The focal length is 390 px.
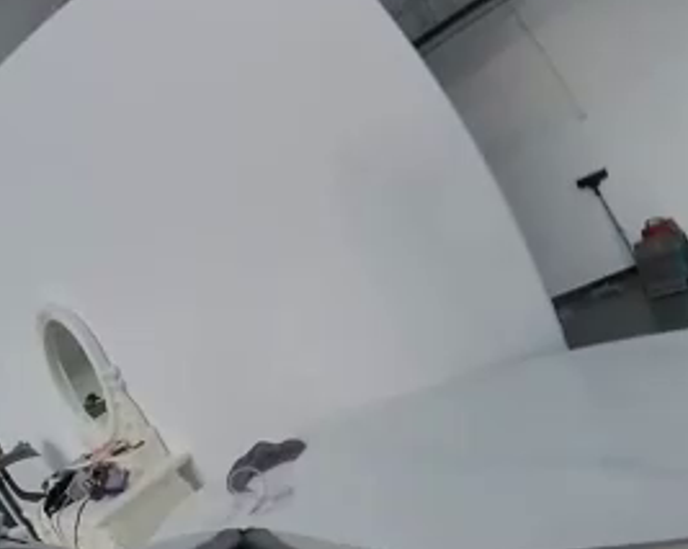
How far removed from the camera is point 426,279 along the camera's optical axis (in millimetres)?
852

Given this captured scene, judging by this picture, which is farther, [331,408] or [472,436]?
[331,408]

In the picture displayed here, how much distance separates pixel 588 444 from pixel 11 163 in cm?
207.5

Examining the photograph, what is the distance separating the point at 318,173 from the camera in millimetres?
893

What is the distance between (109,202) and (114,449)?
0.952m

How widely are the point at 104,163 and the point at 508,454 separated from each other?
1.334 metres

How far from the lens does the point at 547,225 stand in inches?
117.60

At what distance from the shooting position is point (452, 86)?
303.4 cm

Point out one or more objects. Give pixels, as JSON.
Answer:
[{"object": "oval mirror", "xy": [76, 375]}]

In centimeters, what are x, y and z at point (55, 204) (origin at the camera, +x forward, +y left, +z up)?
(125.2, 109.4, 31.7)

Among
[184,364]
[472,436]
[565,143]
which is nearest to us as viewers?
[472,436]

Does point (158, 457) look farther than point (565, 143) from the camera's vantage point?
No

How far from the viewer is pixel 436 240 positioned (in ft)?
2.725

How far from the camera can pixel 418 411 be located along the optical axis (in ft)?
2.484

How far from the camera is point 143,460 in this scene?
1.165m

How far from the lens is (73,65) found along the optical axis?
1099mm

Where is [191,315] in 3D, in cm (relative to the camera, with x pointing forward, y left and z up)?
(110.9, 45.6, -11.8)

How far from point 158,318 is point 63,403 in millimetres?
915
